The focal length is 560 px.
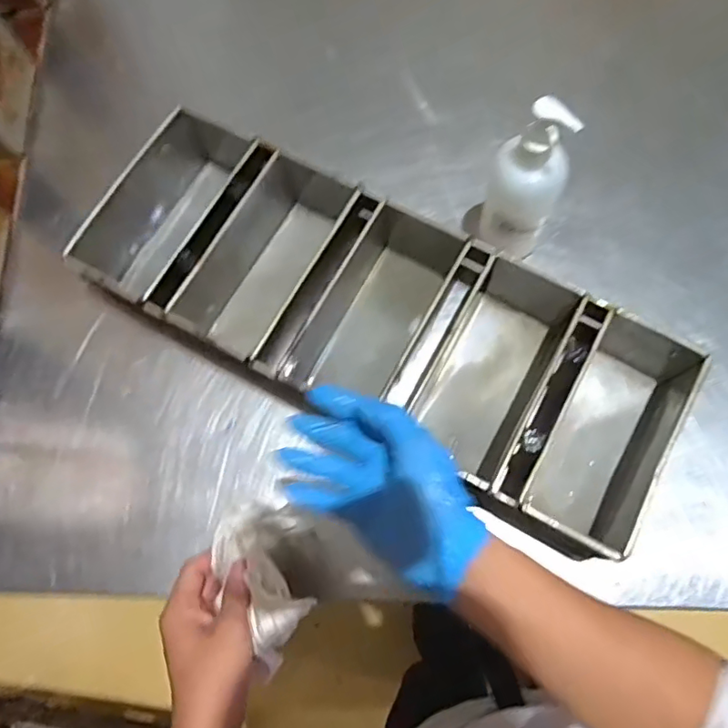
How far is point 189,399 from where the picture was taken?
62.3cm

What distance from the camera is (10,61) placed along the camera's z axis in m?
0.691

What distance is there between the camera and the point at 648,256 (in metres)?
0.626

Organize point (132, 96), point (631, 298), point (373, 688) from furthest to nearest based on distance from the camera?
1. point (373, 688)
2. point (132, 96)
3. point (631, 298)

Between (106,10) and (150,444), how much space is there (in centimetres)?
62.5

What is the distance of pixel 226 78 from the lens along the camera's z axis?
885 millimetres

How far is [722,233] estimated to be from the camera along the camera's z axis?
620 mm

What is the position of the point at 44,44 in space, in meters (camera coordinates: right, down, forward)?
(-0.413, -0.413, 0.765)

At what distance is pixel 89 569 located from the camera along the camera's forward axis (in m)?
0.566

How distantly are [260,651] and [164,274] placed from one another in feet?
1.152

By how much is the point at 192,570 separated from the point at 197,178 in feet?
1.485

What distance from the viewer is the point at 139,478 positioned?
0.588 m

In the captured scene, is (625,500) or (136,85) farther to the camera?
(136,85)

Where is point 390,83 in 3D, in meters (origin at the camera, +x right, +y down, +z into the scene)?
(0.035, -0.348, 0.710)

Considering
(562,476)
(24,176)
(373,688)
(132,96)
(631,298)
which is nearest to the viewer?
(562,476)

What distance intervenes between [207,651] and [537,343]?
420 millimetres

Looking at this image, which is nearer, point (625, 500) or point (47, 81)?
point (625, 500)

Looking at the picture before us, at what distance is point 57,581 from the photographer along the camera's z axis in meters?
0.566

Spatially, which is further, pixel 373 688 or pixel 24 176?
pixel 373 688

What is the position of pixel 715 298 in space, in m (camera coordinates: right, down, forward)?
(0.388, -0.072, 0.602)

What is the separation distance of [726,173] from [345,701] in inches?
54.77

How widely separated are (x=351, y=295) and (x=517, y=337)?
186 millimetres

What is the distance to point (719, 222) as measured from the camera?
62.5 cm
